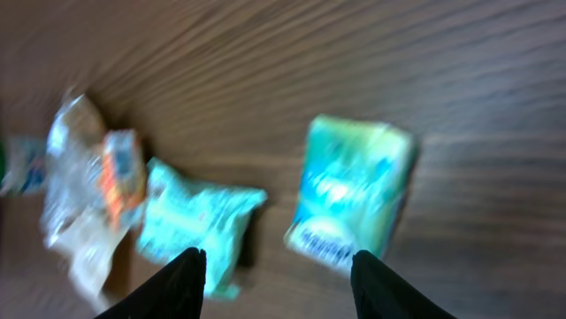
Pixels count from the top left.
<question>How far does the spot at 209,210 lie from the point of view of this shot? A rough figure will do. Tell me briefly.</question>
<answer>Around 19 cm.</answer>
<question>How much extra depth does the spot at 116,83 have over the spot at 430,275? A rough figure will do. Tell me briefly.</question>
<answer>Something like 16 cm.</answer>
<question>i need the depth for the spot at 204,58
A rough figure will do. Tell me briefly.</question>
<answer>I'd say 24 cm.</answer>
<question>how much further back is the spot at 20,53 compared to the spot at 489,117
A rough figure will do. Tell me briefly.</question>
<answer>32 cm.</answer>
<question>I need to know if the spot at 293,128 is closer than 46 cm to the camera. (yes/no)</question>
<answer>Yes.</answer>
